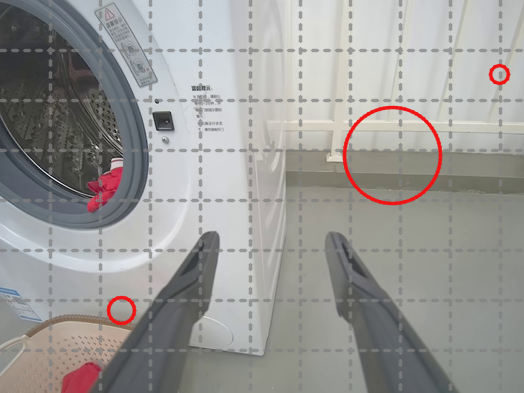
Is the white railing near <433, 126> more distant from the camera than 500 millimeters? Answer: Yep.
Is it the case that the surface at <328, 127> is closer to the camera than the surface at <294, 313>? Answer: Nope.
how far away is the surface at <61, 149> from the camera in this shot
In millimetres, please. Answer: About 585 millimeters.
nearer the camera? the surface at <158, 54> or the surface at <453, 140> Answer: The surface at <158, 54>.
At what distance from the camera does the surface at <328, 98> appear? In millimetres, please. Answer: About 1031 millimeters.
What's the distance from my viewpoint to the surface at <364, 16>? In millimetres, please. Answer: About 896 millimeters.
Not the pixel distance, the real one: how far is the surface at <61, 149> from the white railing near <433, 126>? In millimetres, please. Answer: About 1166 millimeters.
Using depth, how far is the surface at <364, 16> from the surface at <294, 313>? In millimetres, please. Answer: About 968 millimeters.
